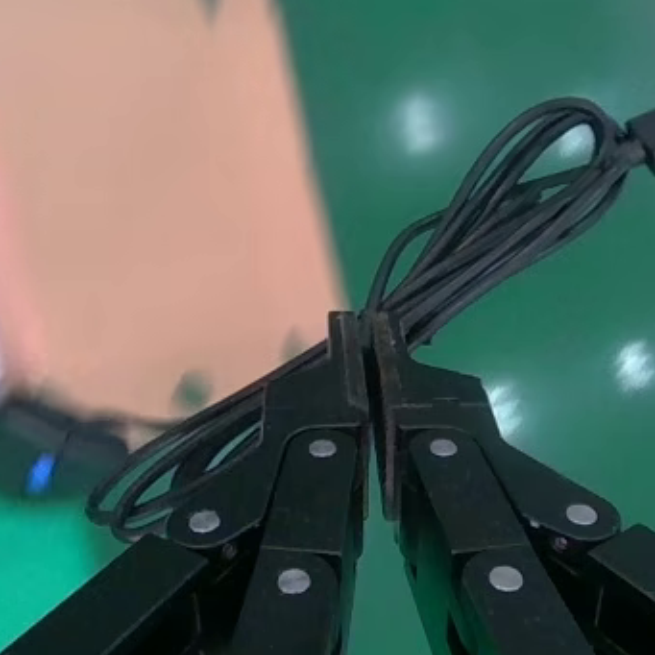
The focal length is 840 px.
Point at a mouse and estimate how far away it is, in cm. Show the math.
Pixel: (33, 448)
Edge pixels: (21, 501), (51, 403)
Size in the image = √((51 - 21)² + (501 - 403)²) = 102 px
Real size ≈ 6.0 cm
Depth = focal length · real size / size in the image = 840 · 6.0 / 102 = 49.4 cm
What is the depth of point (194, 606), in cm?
9.3
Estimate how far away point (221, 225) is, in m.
0.59
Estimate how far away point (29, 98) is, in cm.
51.4
